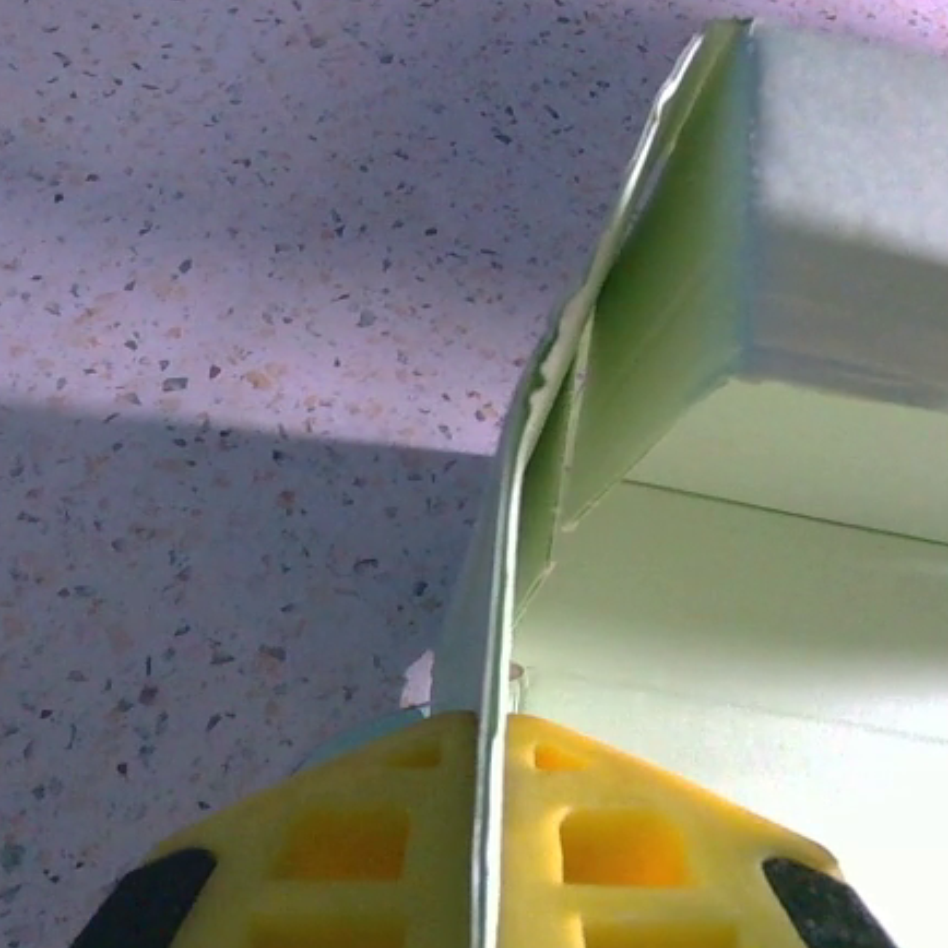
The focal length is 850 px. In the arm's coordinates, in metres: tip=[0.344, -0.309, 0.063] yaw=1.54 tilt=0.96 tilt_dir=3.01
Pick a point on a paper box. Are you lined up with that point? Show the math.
Paper box: pixel (863, 204)
Where the gripper would land, going straight down: (442, 810)
Error right in the picture: about 0.024 m
Error up in the picture: about 0.038 m
Picture right, in the arm's axes = (cos(yaw), sin(yaw)) = (cos(1.54), sin(1.54)) = (0.031, 1.000)
Picture up, in the arm's axes = (-sin(yaw), cos(yaw)) = (-1.000, 0.031)
Move = error right * picture right + error up * picture up = 0.024 * (0.031, 1.000) + 0.038 * (-1.000, 0.031) = (-0.037, 0.025) m
New position = tip + move = (0.344, -0.309) + (-0.037, 0.025) = (0.307, -0.284) m
Distance to move = sqrt((-0.037)^2 + 0.025^2) = 0.045 m
Lined up (within 0.02 m)? 0.045 >= 0.02, so no
